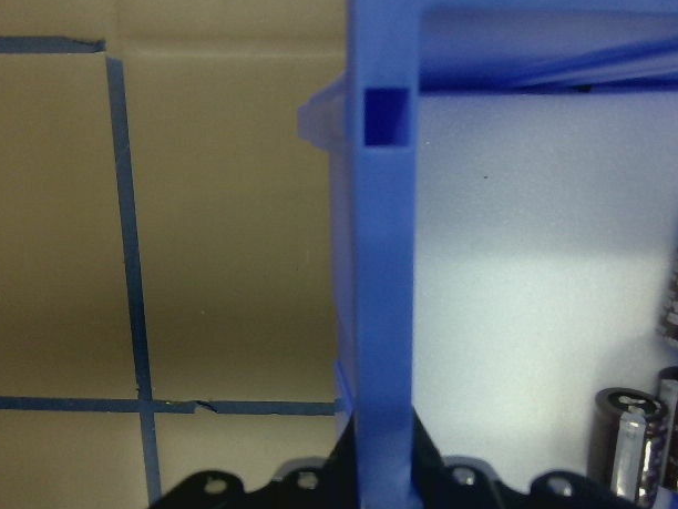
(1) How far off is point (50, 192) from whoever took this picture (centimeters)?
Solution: 33.6 centimeters
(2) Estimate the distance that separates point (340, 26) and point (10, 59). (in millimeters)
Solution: 206 millimeters
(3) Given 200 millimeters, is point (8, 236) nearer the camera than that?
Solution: Nope
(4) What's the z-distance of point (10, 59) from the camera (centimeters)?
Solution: 31.8 centimeters
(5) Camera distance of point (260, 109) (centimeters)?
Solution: 31.9 centimeters
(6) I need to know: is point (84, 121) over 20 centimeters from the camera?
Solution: Yep
